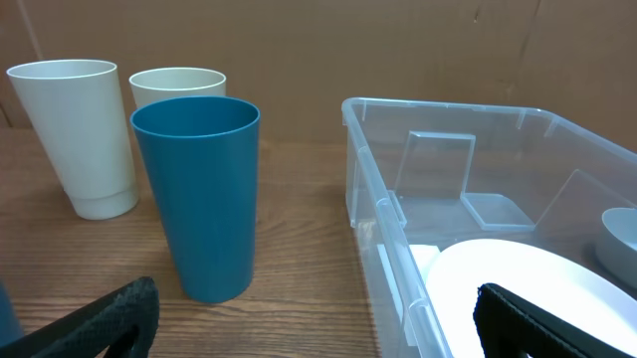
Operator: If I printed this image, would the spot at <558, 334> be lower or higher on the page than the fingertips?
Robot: Lower.
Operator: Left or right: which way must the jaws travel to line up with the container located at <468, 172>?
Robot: Right.
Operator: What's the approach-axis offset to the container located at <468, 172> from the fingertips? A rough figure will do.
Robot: 35 centimeters.
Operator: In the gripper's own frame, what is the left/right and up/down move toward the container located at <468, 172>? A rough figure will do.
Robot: Right by 21 centimeters; down by 12 centimeters.
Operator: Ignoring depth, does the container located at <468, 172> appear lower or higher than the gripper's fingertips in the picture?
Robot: Higher.
